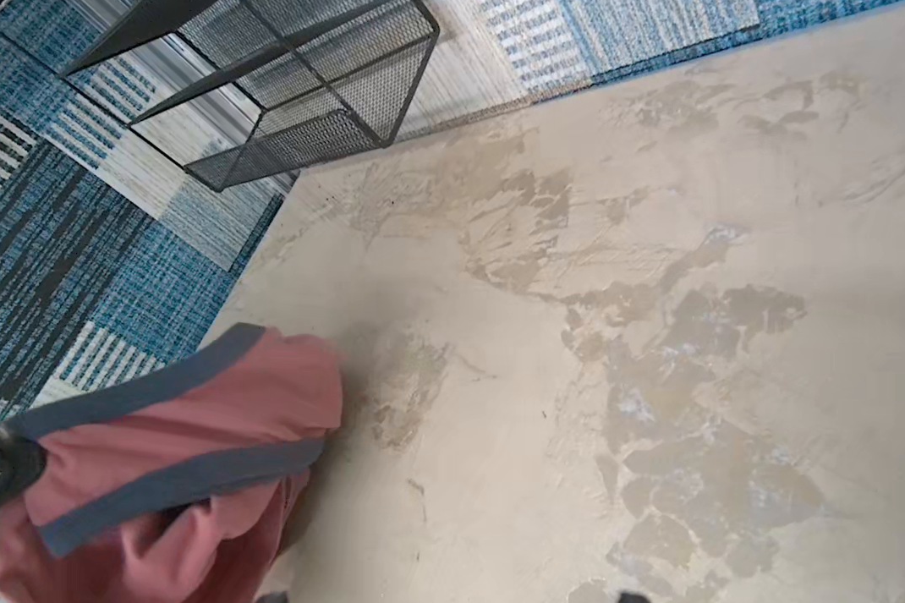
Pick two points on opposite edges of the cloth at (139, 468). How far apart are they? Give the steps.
Real span ≈ 14.9 cm
Opposite edges: (62, 401), (264, 575)
Span in pixels = √((264 − 62)² + (575 − 401)²) = 267 px
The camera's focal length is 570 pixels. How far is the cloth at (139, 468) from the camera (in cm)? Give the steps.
Depth = focal length × real span / span in pixels = 570 × 14.9 / 267 = 31.8 cm
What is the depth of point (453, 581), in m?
0.306
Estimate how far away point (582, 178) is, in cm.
40.9
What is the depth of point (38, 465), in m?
0.265
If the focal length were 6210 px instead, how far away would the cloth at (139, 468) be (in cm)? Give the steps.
Depth = focal length × real span / span in pixels = 6210 × 14.9 / 267 = 346.6 cm
